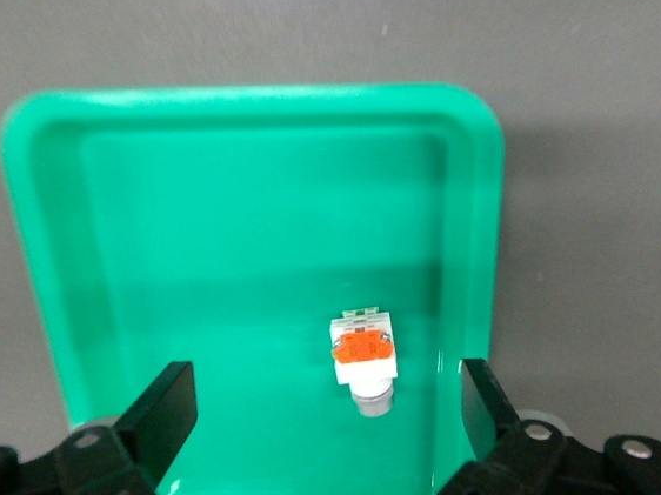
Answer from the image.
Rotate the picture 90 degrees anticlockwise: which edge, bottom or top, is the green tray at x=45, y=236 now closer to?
bottom
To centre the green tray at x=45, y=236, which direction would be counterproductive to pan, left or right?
right
